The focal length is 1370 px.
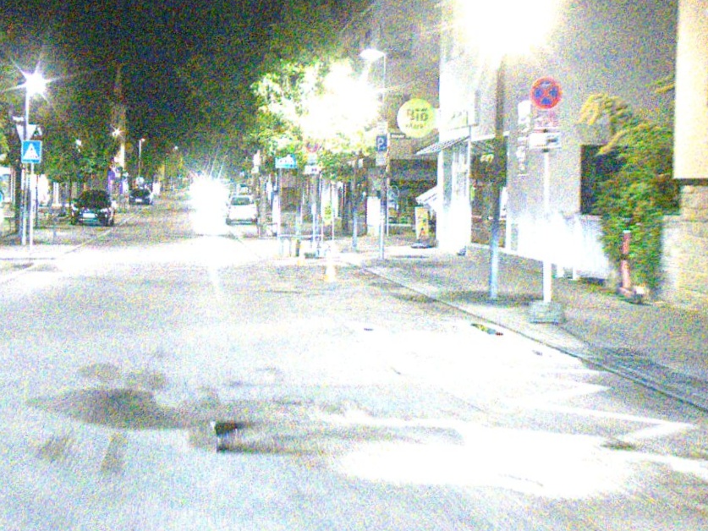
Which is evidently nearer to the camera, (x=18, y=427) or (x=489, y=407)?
(x=18, y=427)

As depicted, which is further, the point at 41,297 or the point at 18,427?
the point at 41,297

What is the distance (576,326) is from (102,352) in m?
6.15

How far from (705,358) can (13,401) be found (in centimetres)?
698

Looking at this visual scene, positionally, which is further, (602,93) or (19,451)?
(602,93)

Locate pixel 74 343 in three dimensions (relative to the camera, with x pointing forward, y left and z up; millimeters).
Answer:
(15085, 3126, -837)

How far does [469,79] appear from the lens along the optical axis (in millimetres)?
36881

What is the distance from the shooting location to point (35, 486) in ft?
24.4

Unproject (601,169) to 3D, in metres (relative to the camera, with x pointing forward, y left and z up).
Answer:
(28.37, -5.02, 1.88)

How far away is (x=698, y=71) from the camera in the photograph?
2025 cm

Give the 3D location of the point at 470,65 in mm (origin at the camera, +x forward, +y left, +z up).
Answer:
(36829, -3107, 5103)

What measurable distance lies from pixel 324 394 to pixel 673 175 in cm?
1224

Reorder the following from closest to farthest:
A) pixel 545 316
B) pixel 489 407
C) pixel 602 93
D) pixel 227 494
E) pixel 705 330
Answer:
pixel 227 494 < pixel 489 407 < pixel 705 330 < pixel 545 316 < pixel 602 93

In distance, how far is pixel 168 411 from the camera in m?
10.2

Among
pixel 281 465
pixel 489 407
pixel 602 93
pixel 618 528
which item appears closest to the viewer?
pixel 618 528

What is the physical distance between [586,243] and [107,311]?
35.5 ft

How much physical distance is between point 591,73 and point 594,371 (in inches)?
623

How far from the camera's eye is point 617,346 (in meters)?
15.0

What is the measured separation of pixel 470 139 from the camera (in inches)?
1440

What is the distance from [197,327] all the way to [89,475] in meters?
9.22

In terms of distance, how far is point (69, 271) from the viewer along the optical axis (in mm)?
29490

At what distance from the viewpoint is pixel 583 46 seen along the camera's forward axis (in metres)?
28.1

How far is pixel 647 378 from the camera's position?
1242 cm
